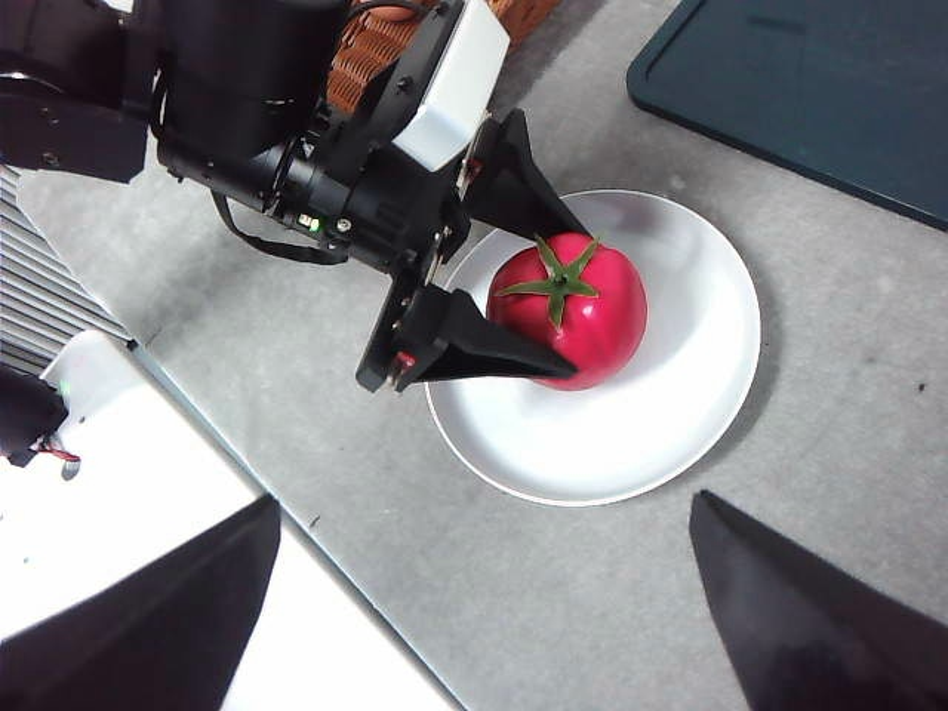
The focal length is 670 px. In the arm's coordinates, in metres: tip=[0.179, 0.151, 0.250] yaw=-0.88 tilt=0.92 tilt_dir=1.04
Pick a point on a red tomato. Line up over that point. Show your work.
Red tomato: pixel (600, 319)
Spot straight below the gripper: (681, 629)
Gap right in the image ~ -0.009 m
Gap up in the image ~ 0.126 m
Image right, in the arm's axes = (cos(yaw), sin(yaw)) = (cos(-0.88), sin(-0.88)) = (0.637, -0.771)
Image up, in the arm's axes = (-sin(yaw), cos(yaw)) = (0.771, 0.637)
Move = gap right * image right + gap up * image up = -0.009 * (0.637, -0.771) + 0.126 * (0.771, 0.637) = (0.091, 0.087) m
New position = tip + move = (0.179, 0.151) + (0.091, 0.087) = (0.270, 0.238) m
Distance to move = sqrt(0.091**2 + 0.087**2) = 0.126 m
Lined up before moving (within 0.02 m)? 0.126 >= 0.02, so no
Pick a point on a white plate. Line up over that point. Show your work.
White plate: pixel (665, 422)
Spot straight below the gripper: (681, 629)
Gap right in the image ~ 0.005 m, ignoring height (the point only appears left of the landing spot because of the viewpoint)
Gap up in the image ~ 0.097 m
Image right, in the arm's axes = (cos(yaw), sin(yaw)) = (cos(-0.88), sin(-0.88)) = (0.637, -0.771)
Image up, in the arm's axes = (-sin(yaw), cos(yaw)) = (0.771, 0.637)
Move = gap right * image right + gap up * image up = 0.005 * (0.637, -0.771) + 0.097 * (0.771, 0.637) = (0.078, 0.058) m
New position = tip + move = (0.179, 0.151) + (0.078, 0.058) = (0.257, 0.209) m
Distance to move = sqrt(0.078**2 + 0.058**2) = 0.097 m
Lined up before moving (within 0.02 m)? 0.097 >= 0.02, so no
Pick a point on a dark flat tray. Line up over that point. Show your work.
Dark flat tray: pixel (830, 89)
Spot straight below the gripper: (681, 629)
Gap right in the image ~ 0.117 m
Gap up in the image ~ 0.276 m
Image right, in the arm's axes = (cos(yaw), sin(yaw)) = (cos(-0.88), sin(-0.88)) = (0.637, -0.771)
Image up, in the arm's axes = (-sin(yaw), cos(yaw)) = (0.771, 0.637)
Move = gap right * image right + gap up * image up = 0.117 * (0.637, -0.771) + 0.276 * (0.771, 0.637) = (0.287, 0.086) m
New position = tip + move = (0.179, 0.151) + (0.287, 0.086) = (0.466, 0.237) m
Distance to move = sqrt(0.287**2 + 0.086**2) = 0.300 m
Lined up before moving (within 0.02 m)? 0.300 >= 0.02, so no
